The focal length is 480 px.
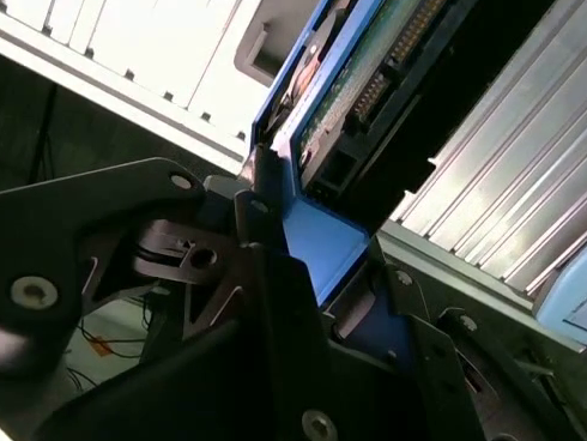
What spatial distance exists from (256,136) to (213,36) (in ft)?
0.807

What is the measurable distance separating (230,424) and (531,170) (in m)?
0.521

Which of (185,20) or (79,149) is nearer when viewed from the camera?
(185,20)

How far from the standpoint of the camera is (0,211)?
0.076m

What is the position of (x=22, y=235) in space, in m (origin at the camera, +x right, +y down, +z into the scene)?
(-0.044, 0.002, 0.074)

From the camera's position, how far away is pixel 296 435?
0.208ft

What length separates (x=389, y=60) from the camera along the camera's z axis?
0.121 metres

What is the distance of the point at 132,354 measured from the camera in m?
1.518

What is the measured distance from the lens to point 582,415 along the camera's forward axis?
1611 mm

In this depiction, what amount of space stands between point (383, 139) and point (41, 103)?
53.53 inches

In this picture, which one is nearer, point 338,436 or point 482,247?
point 338,436

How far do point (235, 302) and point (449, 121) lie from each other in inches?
2.81

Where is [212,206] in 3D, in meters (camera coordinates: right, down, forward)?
(-0.019, -0.003, 0.113)

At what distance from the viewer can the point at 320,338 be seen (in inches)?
3.23

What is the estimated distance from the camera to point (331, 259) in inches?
5.39

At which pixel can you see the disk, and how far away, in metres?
[369, 65], 0.129 metres

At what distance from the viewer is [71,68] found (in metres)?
0.436
